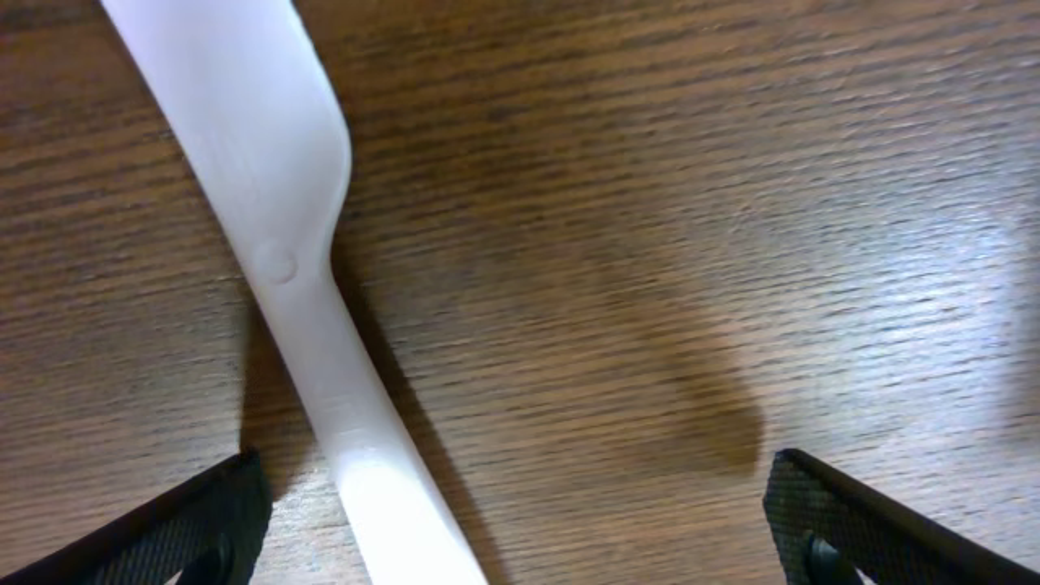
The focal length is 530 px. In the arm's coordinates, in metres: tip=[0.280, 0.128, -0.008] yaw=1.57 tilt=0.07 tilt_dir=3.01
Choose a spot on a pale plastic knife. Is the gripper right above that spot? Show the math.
Pale plastic knife: at (221, 51)
Where the gripper would land: (515, 472)
Offset right in the picture ≈ -0.038 m
Offset up in the picture ≈ 0.071 m
Picture right, in the arm's axes = (cos(yaw), sin(yaw)) = (cos(1.57), sin(1.57)) = (0.001, 1.000)
Picture up, in the arm's axes = (-sin(yaw), cos(yaw)) = (-1.000, 0.001)
Move = offset right × picture right + offset up × picture up = -0.038 × (0.001, 1.000) + 0.071 × (-1.000, 0.001) = (-0.071, -0.038) m
Target = tip + move = (0.280, 0.128) + (-0.071, -0.038) = (0.209, 0.090) m
Length of the move = √((-0.071)² + (-0.038)²) = 0.081 m
Lined up (within 0.02 m)? 0.081 ≥ 0.02, so no
